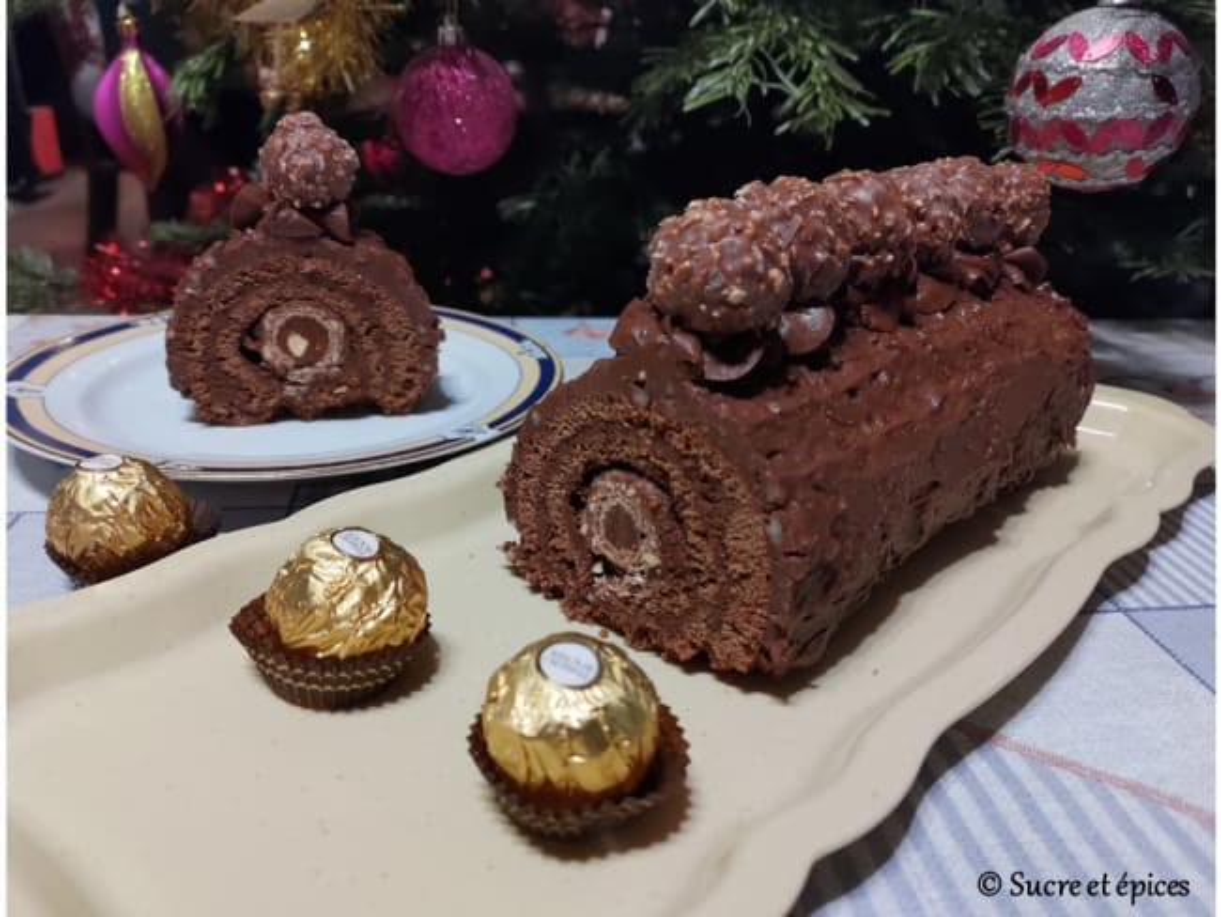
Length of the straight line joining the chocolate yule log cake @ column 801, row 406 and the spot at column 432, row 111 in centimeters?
21.4 centimeters.
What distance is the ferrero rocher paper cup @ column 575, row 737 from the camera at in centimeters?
34.7 centimeters.
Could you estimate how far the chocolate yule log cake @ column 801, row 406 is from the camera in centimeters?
38.7 centimeters.
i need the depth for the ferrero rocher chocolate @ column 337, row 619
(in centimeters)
38.1 centimeters.
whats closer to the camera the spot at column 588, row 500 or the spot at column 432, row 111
The spot at column 588, row 500.
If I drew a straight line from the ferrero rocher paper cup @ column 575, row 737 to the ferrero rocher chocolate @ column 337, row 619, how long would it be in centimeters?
6.8 centimeters.
